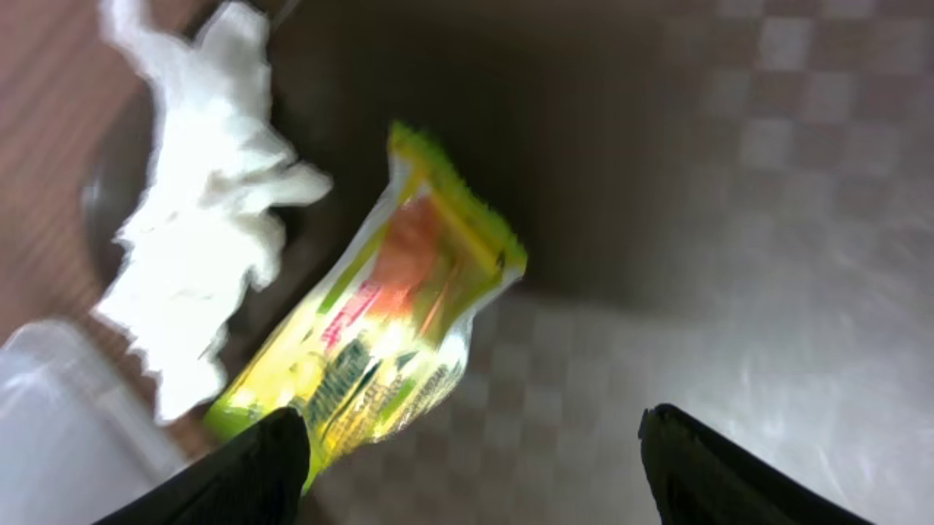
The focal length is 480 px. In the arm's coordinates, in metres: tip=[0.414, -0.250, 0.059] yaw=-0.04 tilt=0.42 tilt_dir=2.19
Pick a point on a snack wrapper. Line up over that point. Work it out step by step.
Snack wrapper: pixel (361, 359)
Going straight down, the gripper lands at: (518, 341)
Gap right in the picture ≈ -0.053 m
Gap up in the picture ≈ -0.008 m
Picture right, in the arm's axes = (cos(yaw), sin(yaw)) = (cos(-0.04), sin(-0.04)) = (0.999, -0.040)
Picture up, in the arm's axes = (-sin(yaw), cos(yaw)) = (0.040, 0.999)
Move = gap right · picture right + gap up · picture up = -0.053 · (0.999, -0.040) + (-0.008) · (0.040, 0.999) = (-0.053, -0.006) m
New position = tip + move = (0.414, -0.250) + (-0.053, -0.006) = (0.361, -0.256) m
Distance to move = √((-0.053)² + (-0.006)²) = 0.053 m
Lined up before the move (within 0.02 m)? 0.053 ≥ 0.02, so no
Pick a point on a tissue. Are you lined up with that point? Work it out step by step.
Tissue: pixel (202, 235)
Going straight down, the gripper lands at: (518, 341)
Gap right in the picture ≈ -0.100 m
Gap up in the picture ≈ 0.034 m
Picture right, in the arm's axes = (cos(yaw), sin(yaw)) = (cos(-0.04), sin(-0.04)) = (0.999, -0.040)
Picture up, in the arm's axes = (-sin(yaw), cos(yaw)) = (0.040, 0.999)
Move = gap right · picture right + gap up · picture up = -0.100 · (0.999, -0.040) + 0.034 · (0.040, 0.999) = (-0.099, 0.038) m
New position = tip + move = (0.414, -0.250) + (-0.099, 0.038) = (0.315, -0.212) m
Distance to move = √((-0.099)² + 0.038²) = 0.106 m
Lined up (within 0.02 m)? 0.106 ≥ 0.02, so no
